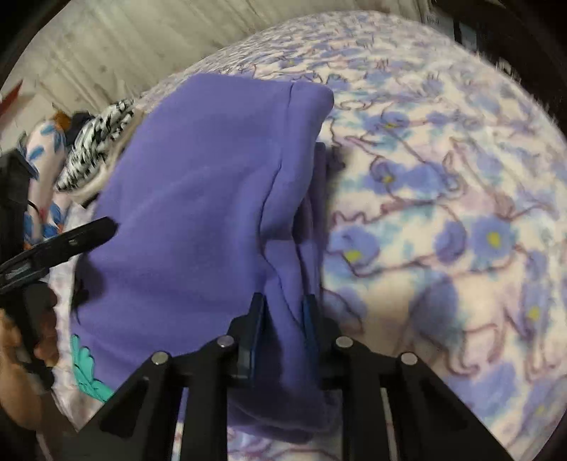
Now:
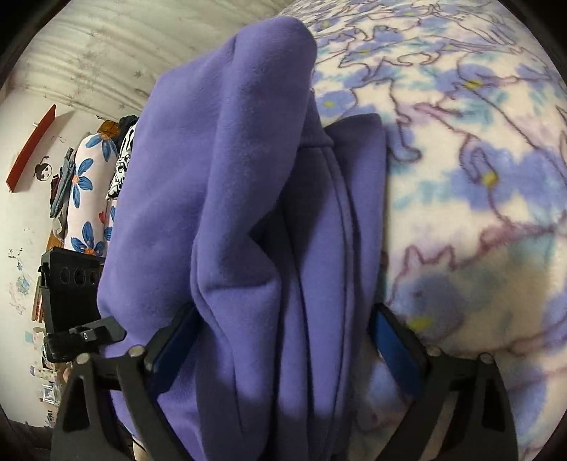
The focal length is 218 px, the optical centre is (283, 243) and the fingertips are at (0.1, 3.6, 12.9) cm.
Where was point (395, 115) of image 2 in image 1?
[331, 142]
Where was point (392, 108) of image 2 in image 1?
[330, 137]
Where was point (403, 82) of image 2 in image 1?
[340, 121]
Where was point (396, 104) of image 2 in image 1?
[333, 135]
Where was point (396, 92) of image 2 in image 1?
[335, 127]
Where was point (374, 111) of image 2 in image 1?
[320, 140]
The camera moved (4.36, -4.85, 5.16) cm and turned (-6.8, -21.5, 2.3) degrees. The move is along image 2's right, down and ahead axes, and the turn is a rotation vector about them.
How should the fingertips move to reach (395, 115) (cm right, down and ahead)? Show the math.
Same point in image 1: (331, 142)
Lens distortion: too large to triangulate
Depth by eye ≈ 11.4 cm
Right of the camera ≈ 7.5 cm
Down from the camera ≈ -8.6 cm
From the fingertips = (right, down, depth) - fingertips = (7.5, -8.6, 11.4) - (0.1, 3.6, 12.9) = (7.4, -12.2, -1.5) cm
Between the fingers? no
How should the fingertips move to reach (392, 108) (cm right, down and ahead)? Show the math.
Same point in image 1: (330, 137)
Lens distortion: too large to triangulate
Depth by eye ≈ 11.7 cm
Right of the camera ≈ 7.6 cm
Down from the camera ≈ -9.5 cm
From the fingertips = (right, down, depth) - fingertips = (7.6, -9.5, 11.7) - (0.1, 3.6, 12.9) = (7.5, -13.1, -1.2) cm
Between the fingers? no
